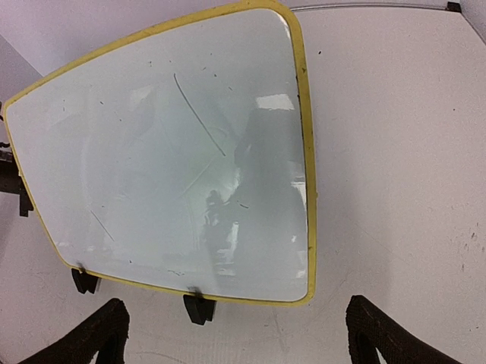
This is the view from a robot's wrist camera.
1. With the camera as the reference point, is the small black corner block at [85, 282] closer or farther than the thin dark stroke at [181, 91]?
farther
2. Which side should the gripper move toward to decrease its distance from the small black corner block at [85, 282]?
left
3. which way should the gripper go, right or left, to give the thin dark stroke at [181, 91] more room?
right
